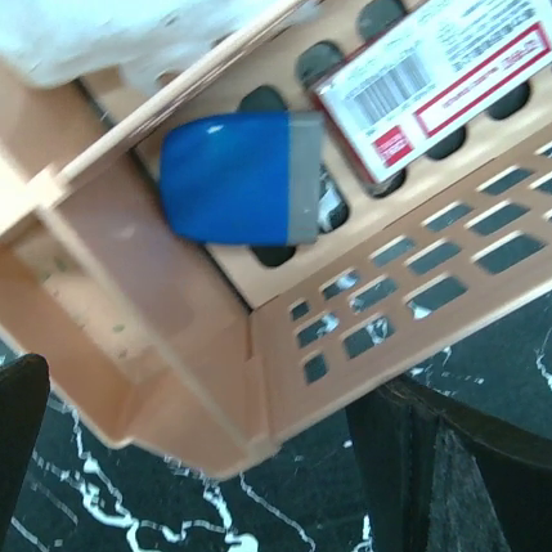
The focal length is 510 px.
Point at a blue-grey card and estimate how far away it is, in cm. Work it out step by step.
Position in the image: (239, 176)
Edge pixels: (160, 178), (321, 178)
Span in the image = 321 - 160 = 161 px
Physical span ~ 5.4 cm
Depth = focal length * physical span / span in the image = 510 * 5.4 / 161 = 17.1 cm
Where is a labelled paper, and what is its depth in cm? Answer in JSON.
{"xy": [448, 71], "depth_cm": 16.5}
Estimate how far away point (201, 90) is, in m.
0.174
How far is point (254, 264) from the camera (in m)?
0.202
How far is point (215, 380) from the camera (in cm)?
14.6
